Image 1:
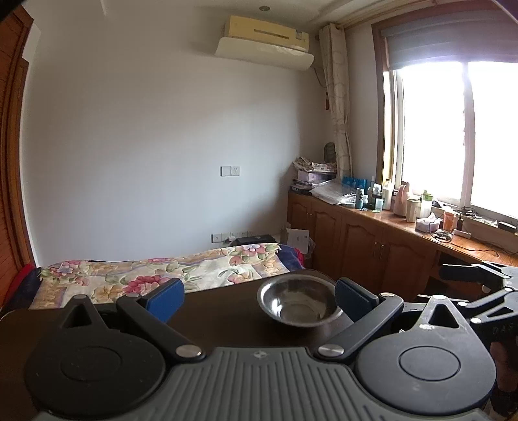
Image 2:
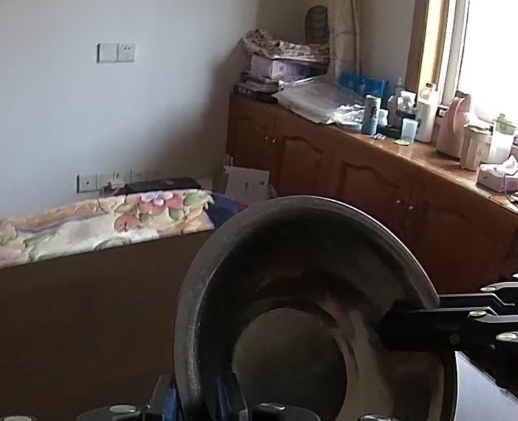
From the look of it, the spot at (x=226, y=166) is 7 feet from the camera.
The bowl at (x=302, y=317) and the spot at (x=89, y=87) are 6 feet apart.
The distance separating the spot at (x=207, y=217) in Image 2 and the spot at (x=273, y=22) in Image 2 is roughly 4 feet.
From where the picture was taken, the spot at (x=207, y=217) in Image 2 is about 5 feet away.
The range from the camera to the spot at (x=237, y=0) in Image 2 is 7 feet.
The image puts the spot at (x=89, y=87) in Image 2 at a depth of 6 feet.
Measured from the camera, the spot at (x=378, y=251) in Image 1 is 4 feet away.
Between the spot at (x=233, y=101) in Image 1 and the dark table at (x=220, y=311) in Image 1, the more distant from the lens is the spot at (x=233, y=101) in Image 1.
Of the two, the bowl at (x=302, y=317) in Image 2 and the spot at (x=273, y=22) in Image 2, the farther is the spot at (x=273, y=22) in Image 2.
